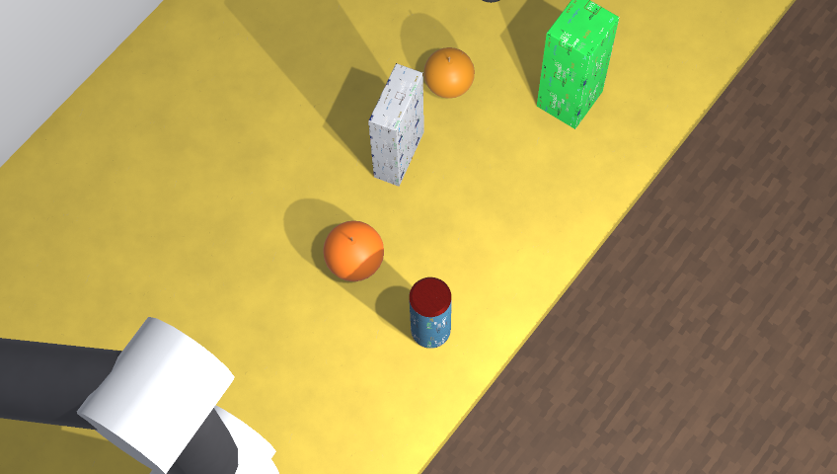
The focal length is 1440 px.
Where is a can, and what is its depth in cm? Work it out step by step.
Location: (430, 312)
Edges: (410, 313), (450, 313)
Size in the image = 450 - 410 = 40 px
Actual size: about 5.0 cm
Depth = focal length * actual size / size in the image = 1440 * 5.0 / 40 = 180.0 cm
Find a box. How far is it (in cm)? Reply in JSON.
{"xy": [576, 60], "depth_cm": 186.1}
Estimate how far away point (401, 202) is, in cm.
198.6
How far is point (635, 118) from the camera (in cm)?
203.1
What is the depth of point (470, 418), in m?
2.530
